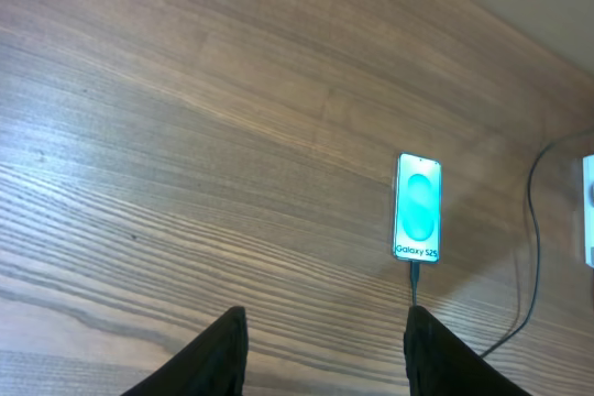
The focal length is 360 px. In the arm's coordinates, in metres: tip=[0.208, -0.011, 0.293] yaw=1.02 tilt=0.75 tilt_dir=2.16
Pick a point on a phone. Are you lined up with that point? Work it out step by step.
Phone: at (418, 187)
Spot straight below the gripper: (220, 286)
Error right in the image ≈ 0.251 m
Error up in the image ≈ 0.134 m
Image right, in the arm's axes = (cos(yaw), sin(yaw)) = (cos(1.02), sin(1.02)) = (0.523, 0.852)
Image up, in the arm's axes = (-sin(yaw), cos(yaw)) = (-0.852, 0.523)
Move = error right × image right + error up × image up = 0.251 × (0.523, 0.852) + 0.134 × (-0.852, 0.523) = (0.017, 0.284) m
New position = tip + move = (0.208, -0.011) + (0.017, 0.284) = (0.225, 0.273) m
Length of the move = √(0.017² + 0.284²) = 0.285 m
Lined up (within 0.02 m)? 0.285 ≥ 0.02, so no
